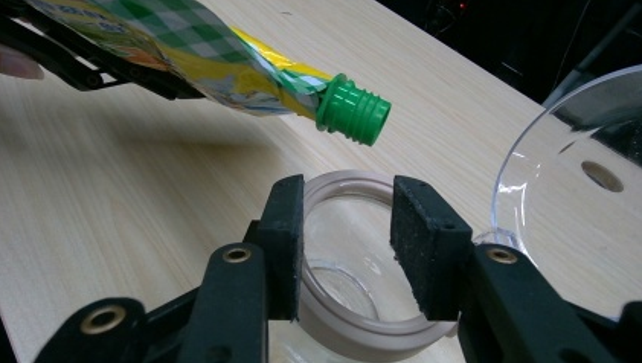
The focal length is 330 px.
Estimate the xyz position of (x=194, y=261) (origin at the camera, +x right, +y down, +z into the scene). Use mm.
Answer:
(-79, 50, 204)

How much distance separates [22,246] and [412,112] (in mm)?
356

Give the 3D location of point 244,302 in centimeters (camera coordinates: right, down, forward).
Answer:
(-1.3, 2.1, 5.6)

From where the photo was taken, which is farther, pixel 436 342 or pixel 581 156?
pixel 436 342

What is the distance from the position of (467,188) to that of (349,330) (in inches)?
9.83

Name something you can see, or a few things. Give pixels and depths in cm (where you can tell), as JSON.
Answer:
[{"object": "glass jar", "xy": [356, 250]}, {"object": "green spout", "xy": [353, 110], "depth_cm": 10.7}]

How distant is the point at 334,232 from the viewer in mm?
245

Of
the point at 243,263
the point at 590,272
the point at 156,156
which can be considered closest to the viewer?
the point at 243,263

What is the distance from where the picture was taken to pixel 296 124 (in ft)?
1.033

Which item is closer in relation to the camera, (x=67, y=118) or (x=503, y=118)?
(x=67, y=118)

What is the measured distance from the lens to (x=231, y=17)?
0.421 m

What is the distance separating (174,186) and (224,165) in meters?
0.041

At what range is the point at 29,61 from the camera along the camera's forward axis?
171mm

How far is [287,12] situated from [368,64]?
14.7cm

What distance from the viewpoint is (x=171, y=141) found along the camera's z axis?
264 mm

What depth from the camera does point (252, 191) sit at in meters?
0.251

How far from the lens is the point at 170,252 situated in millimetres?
204

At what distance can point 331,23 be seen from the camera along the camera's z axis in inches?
19.14
